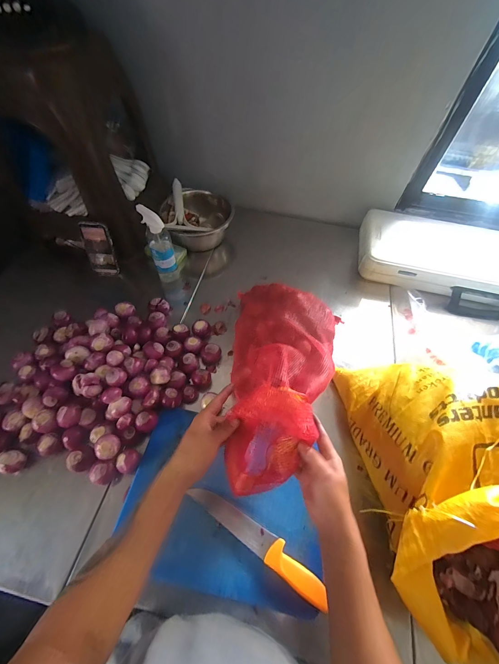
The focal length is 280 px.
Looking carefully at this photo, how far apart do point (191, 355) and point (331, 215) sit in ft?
2.52

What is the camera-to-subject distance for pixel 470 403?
0.46 metres

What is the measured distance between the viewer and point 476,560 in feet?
1.39

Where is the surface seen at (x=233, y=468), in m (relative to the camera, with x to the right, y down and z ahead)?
(-0.028, 0.237, 0.486)

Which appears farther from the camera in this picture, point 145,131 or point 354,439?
point 145,131

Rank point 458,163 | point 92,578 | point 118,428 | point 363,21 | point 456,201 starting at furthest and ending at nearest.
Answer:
point 458,163, point 456,201, point 363,21, point 118,428, point 92,578

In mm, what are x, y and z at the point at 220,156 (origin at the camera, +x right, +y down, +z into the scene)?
(-101, -609, 960)

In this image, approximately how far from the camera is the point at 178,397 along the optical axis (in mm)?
647

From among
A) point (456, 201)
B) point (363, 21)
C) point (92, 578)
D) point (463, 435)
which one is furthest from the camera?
point (456, 201)

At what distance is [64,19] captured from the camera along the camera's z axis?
1.944ft

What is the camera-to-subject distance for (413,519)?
0.40 m

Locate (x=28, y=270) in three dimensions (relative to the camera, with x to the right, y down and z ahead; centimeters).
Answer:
(-67.6, -19.1, 85.8)

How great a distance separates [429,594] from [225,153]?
3.834ft

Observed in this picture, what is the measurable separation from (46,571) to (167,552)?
20.9 centimetres

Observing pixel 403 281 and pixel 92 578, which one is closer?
pixel 92 578

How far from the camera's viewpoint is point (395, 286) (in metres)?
0.90

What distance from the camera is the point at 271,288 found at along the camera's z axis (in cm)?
74.9

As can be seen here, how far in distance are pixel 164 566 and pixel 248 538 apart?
163mm

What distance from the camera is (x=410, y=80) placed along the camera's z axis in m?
0.74

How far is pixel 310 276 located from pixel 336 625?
2.643ft

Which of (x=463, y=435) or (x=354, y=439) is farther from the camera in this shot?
(x=354, y=439)

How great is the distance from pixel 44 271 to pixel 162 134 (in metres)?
0.56

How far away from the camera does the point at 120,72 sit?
0.72 meters
